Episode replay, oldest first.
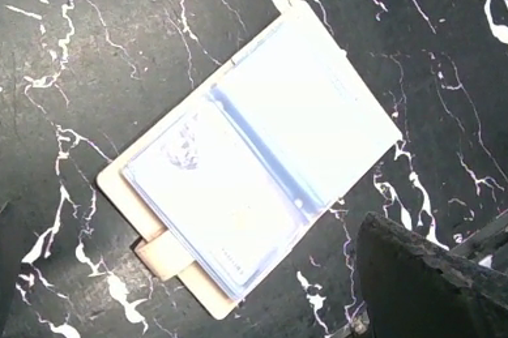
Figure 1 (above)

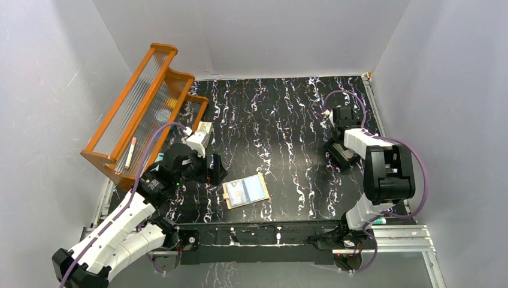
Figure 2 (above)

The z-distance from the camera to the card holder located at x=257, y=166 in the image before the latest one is 0.310 m.
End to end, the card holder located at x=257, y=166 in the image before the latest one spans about 0.166 m.
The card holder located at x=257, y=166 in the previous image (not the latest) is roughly 0.100 m across.
